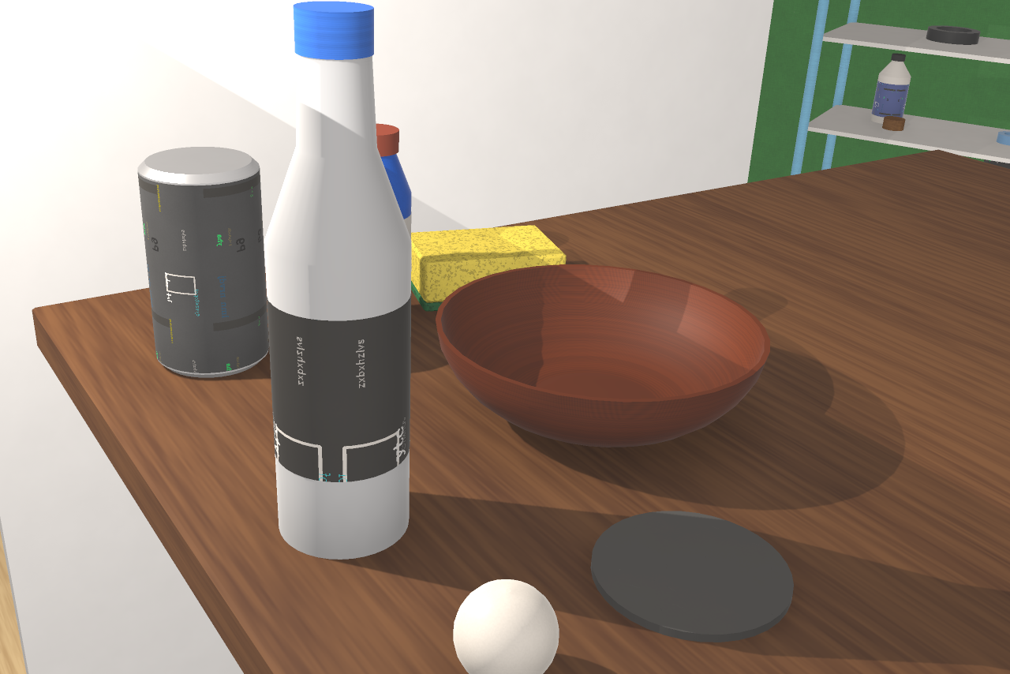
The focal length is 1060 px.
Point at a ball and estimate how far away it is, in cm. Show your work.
Location: (506, 630)
Edges: (454, 626), (558, 626)
Span in the image = 558 - 454 = 104 px
True span ≈ 3.8 cm
Distance = focal length × true span / span in the image = 1060 × 3.8 / 104 = 38.7 cm
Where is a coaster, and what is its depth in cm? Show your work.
Location: (692, 576)
Edges: (591, 562), (792, 590)
Span in the image = √((792 - 591)² + (590 - 562)²) = 203 px
True span ≈ 8.7 cm
Distance = focal length × true span / span in the image = 1060 × 8.7 / 203 = 45.4 cm
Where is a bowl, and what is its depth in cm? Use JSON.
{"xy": [601, 352], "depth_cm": 65.5}
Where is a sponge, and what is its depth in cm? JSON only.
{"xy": [473, 258], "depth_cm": 72.1}
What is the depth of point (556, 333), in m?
0.659
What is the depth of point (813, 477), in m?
0.550
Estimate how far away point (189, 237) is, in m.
0.579
